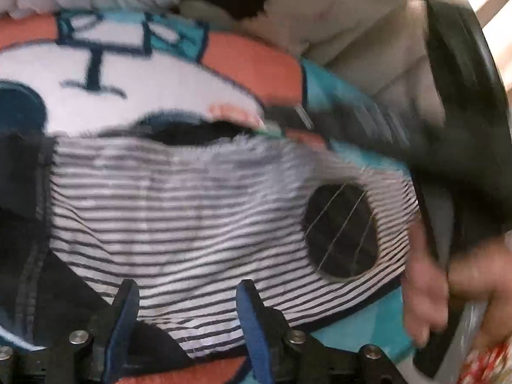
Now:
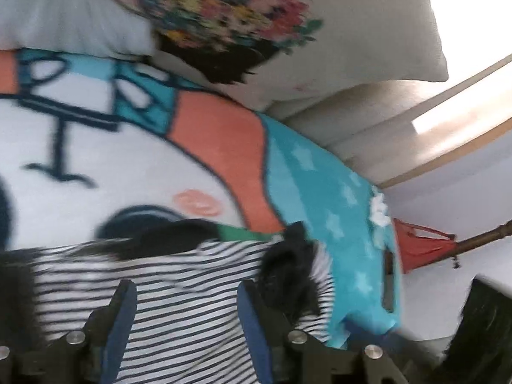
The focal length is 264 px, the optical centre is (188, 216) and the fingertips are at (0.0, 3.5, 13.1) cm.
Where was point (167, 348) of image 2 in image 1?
[194, 247]
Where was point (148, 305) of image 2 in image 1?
[173, 193]
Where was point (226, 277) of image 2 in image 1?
[263, 174]
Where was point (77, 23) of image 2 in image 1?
out of view
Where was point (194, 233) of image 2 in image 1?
[225, 128]
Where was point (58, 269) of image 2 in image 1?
[77, 145]
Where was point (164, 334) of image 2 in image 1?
[190, 231]
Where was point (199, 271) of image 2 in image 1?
[233, 165]
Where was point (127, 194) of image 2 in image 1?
[159, 102]
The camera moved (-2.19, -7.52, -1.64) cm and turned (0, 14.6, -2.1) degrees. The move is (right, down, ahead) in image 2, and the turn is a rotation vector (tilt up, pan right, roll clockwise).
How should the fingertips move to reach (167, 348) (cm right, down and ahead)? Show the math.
Same point in image 1: (194, 247)
Lens distortion: too large to triangulate
Depth by eye ≈ 16.3 cm
Right of the camera ≈ -1.4 cm
Down from the camera ≈ 9.0 cm
Offset = (right, down, depth) − fingertips = (-1.4, 9.0, 16.3) − (0.0, 3.5, 13.1) = (-1.4, 5.5, 3.2) cm
Between the fingers? no
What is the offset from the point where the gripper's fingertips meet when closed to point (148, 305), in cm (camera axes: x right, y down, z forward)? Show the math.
Same point in image 1: (173, 193)
Lens distortion: small
With the camera's turn undone = (173, 193) rotated by (0, -14.6, 2.1) degrees = (104, 190)
Parallax in y = 190 − 305 = -115 px
Pixels from centre = 190 − 216 = -26 px
Depth = (focal length × move down − pixels from centre × move ahead) ÷ parallax = (264 × (-7.52) − (-26) × (-1.64)) ÷ (-115) = (-1985.28 − 42.64) ÷ (-115) = -2027.92 ÷ (-115) = 17.6 cm
Right of the camera ≈ -2.8 cm
Down from the camera ≈ 6.3 cm
Offset = (right, down, depth) − fingertips = (-2.8, 6.3, 17.6) − (0.0, 3.5, 13.1) = (-2.8, 2.8, 4.5) cm
Between the fingers? no
